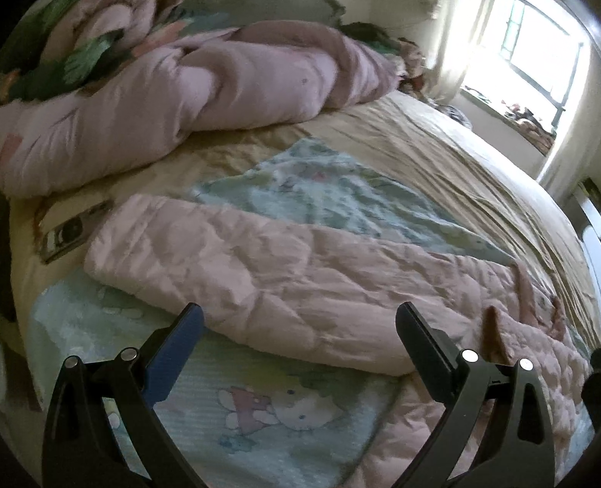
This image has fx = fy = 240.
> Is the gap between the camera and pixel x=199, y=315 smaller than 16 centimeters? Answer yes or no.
yes
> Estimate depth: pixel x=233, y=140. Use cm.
about 46.3 centimeters
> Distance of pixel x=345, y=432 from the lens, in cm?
about 16.4 centimeters
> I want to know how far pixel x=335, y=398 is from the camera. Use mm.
about 187 millimeters
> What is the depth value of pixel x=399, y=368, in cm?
about 19.8 centimeters
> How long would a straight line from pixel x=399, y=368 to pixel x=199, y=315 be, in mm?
about 196 millimeters
